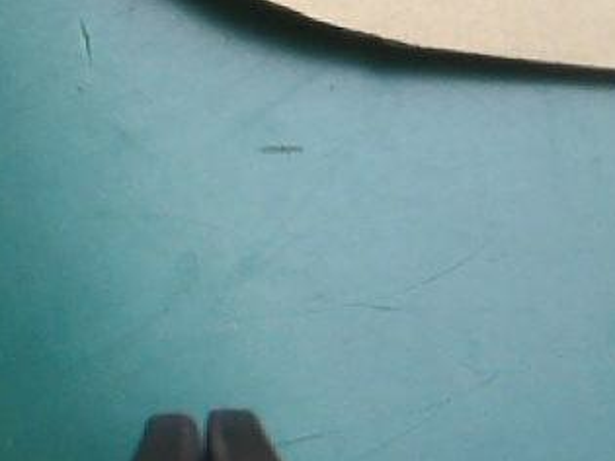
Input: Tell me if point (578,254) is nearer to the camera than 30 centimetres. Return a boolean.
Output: True
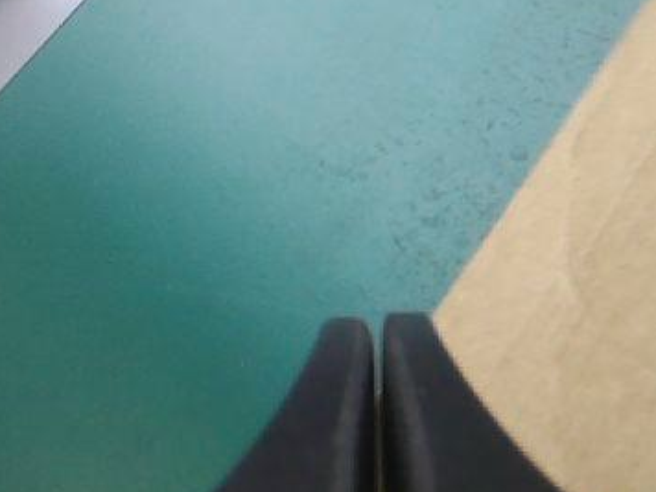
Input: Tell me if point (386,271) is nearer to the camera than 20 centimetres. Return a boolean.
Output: False
